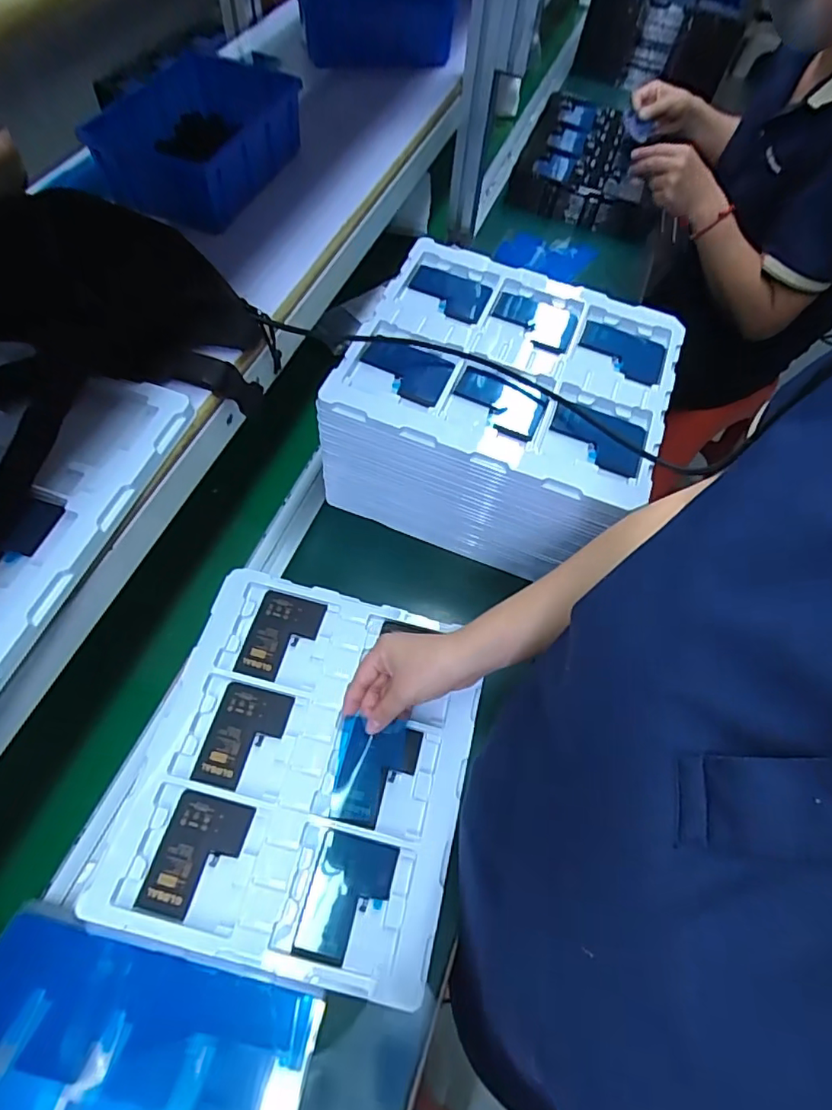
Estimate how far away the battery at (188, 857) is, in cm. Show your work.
Endpoints: (220, 798), (167, 920)
Physical size ≈ 11.2 cm
Size in the image = sqrt((220 - 167)^2 + (920 - 798)^2) = 133 px
Focal length ≈ 560 px
Distance = focal length * physical size / size in the image = 560 * 11.2 / 133 = 47.2 cm
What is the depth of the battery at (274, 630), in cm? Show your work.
Endpoints: (298, 596), (264, 679)
Physical size ≈ 9.1 cm
Size in the image = sqrt((298 - 264)^2 + (679 - 596)^2) = 90 px
Distance = focal length * physical size / size in the image = 560 * 9.1 / 90 = 56.6 cm
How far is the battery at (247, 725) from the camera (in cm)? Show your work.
Endpoints: (263, 689), (223, 788)
Physical size ≈ 9.9 cm
Size in the image = sqrt((263 - 223)^2 + (788 - 689)^2) = 107 px
Distance = focal length * physical size / size in the image = 560 * 9.9 / 107 = 51.8 cm
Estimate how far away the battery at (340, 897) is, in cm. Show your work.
Endpoints: (365, 837), (327, 964)
Physical size ≈ 11.0 cm
Size in the image = sqrt((365 - 327)^2 + (964 - 837)^2) = 133 px
Distance = focal length * physical size / size in the image = 560 * 11.0 / 133 = 46.3 cm
